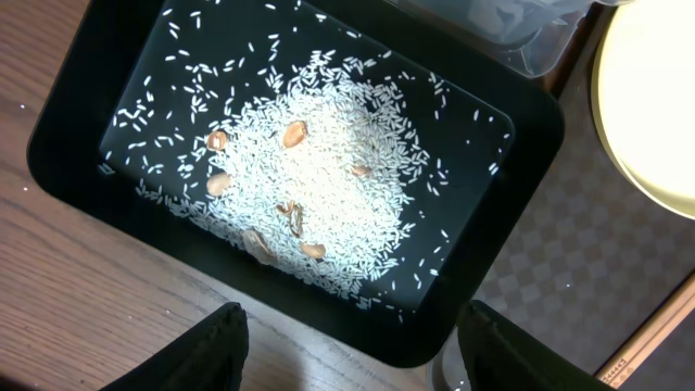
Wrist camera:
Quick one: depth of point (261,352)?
About 263 mm.
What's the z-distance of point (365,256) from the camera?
About 249 mm.
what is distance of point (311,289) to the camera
About 250 mm.
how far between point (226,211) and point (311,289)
About 81 mm.
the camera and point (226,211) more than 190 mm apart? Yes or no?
Yes.
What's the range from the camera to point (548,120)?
About 209 mm.
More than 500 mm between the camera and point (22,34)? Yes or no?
No.
